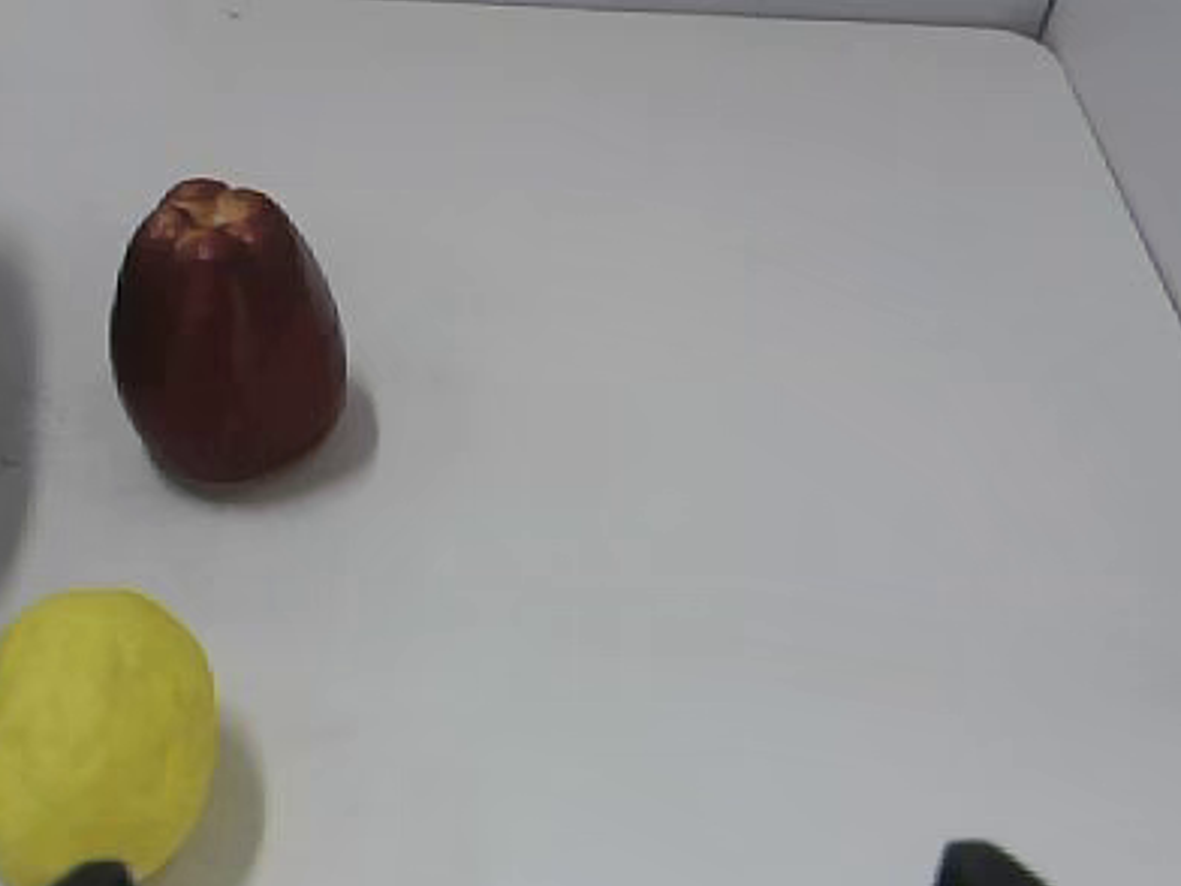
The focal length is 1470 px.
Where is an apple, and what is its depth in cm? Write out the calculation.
Position in the image: (227, 336)
Endpoints: (160, 202), (281, 465)
Span in the image = √((281 - 160)² + (465 - 202)²) = 289 px
True span ≈ 8.1 cm
Distance from the camera = focal length × true span / span in the image = 1470 × 8.1 / 289 = 41.2 cm
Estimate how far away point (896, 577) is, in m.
0.455
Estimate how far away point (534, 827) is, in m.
0.389
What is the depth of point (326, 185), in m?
0.556
